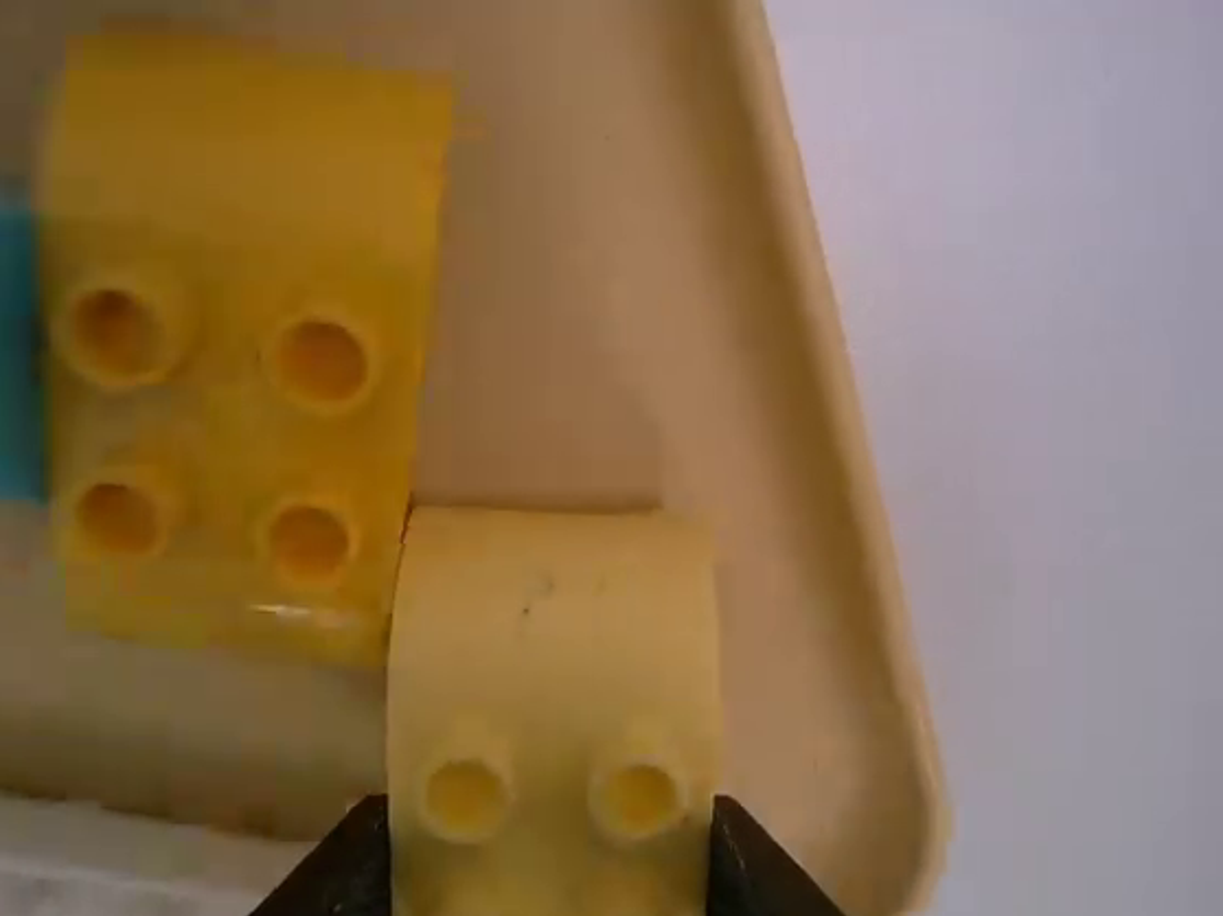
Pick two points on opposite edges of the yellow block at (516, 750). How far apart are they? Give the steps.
Real span: about 3.2 cm
Opposite edges: (386, 748), (719, 755)
Span in the image = sqrt((719 - 386)^2 + (755 - 748)^2) = 333 px
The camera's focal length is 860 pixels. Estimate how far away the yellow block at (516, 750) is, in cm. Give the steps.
Depth = focal length * real span / span in the image = 860 * 3.2 / 333 = 8.3 cm
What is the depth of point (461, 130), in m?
0.086
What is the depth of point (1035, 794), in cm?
13.0
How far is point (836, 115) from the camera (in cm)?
8.8
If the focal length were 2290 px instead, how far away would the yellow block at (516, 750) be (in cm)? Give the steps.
Depth = focal length * real span / span in the image = 2290 * 3.2 / 333 = 22.0 cm
